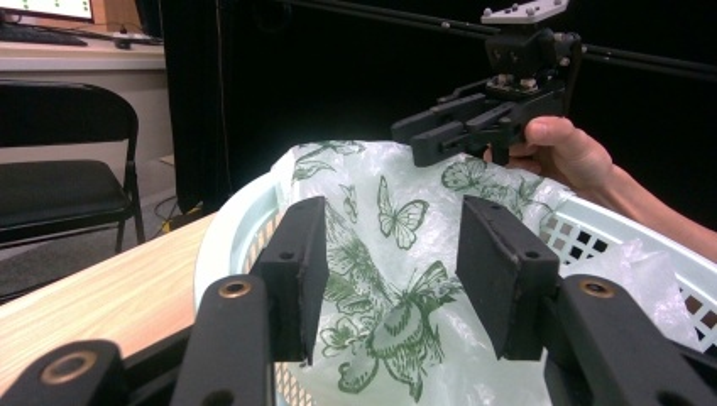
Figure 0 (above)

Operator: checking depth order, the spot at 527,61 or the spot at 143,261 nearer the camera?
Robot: the spot at 527,61
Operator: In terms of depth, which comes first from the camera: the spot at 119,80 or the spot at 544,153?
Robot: the spot at 544,153
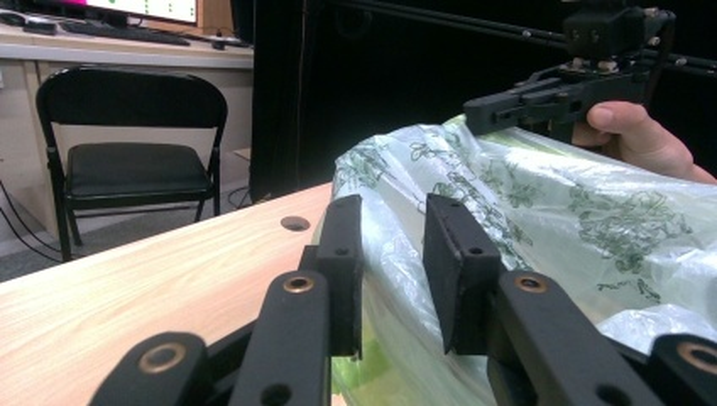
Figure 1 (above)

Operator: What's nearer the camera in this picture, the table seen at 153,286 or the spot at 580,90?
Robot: the spot at 580,90
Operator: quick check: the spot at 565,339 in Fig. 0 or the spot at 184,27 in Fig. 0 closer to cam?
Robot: the spot at 565,339 in Fig. 0
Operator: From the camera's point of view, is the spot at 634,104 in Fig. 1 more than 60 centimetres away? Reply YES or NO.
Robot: NO
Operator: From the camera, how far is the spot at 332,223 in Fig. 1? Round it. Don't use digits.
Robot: nine centimetres
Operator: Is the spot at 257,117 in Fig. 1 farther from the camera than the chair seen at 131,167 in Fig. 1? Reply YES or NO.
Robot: YES
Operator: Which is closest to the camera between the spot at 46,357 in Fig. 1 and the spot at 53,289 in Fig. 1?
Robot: the spot at 46,357 in Fig. 1
